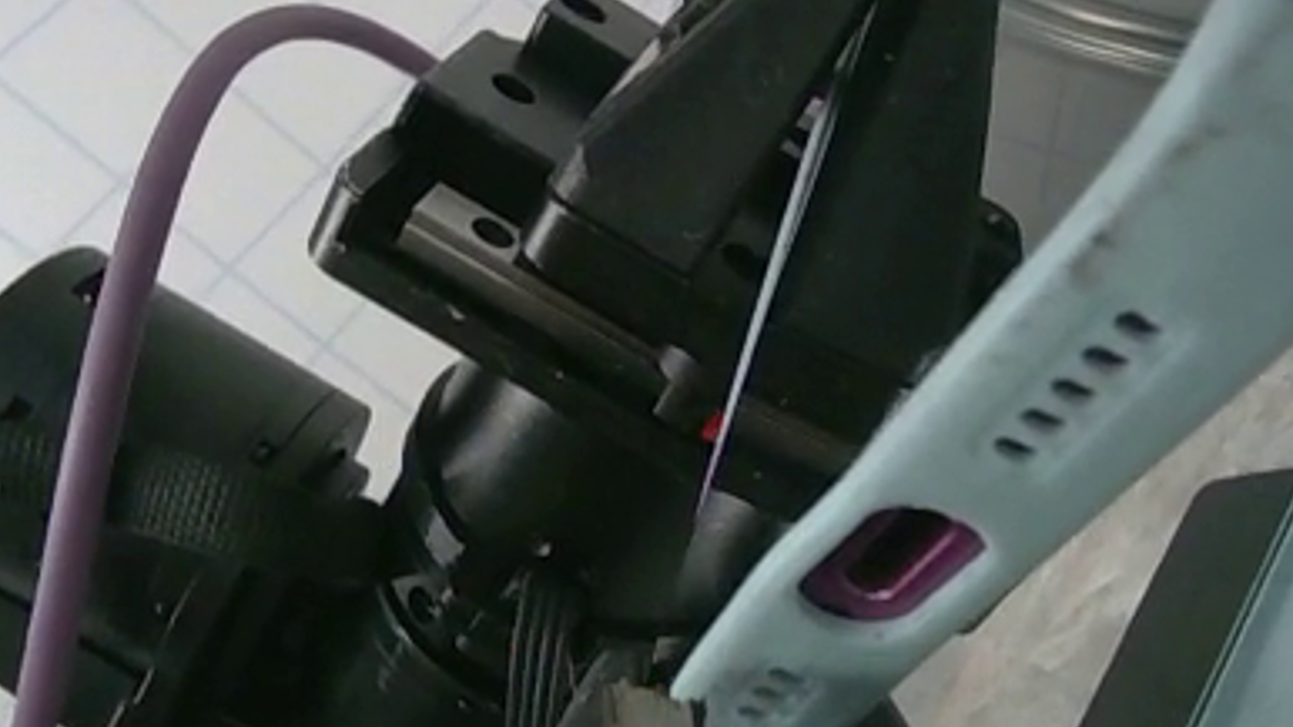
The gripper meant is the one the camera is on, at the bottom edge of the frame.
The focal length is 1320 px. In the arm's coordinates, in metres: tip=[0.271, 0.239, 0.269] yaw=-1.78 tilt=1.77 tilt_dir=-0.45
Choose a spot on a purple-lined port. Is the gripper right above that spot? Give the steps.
Purple-lined port: pixel (882, 561)
Spot straight below the gripper: below the picture
Offset right in the picture ~ 0.020 m
Offset up in the picture ~ -0.019 m (as if seen from straight overhead; perspective puts the point's pixel above the landing spot)
Picture right, in the arm's axes = (cos(yaw), sin(yaw)) = (cos(-1.78), sin(-1.78)) = (-0.208, -0.978)
Picture up, in the arm's axes = (-sin(yaw), cos(yaw)) = (0.978, -0.208)
Move = offset right * picture right + offset up * picture up = 0.020 * (-0.208, -0.978) + (-0.019) * (0.978, -0.208) = (-0.023, -0.016) m
Target = tip + move = (0.271, 0.239) + (-0.023, -0.016) = (0.248, 0.223) m
Length of the move = sqrt((-0.023)**2 + (-0.016)**2) = 0.028 m
Lined up (within 0.02 m)? 0.028 >= 0.02, so no
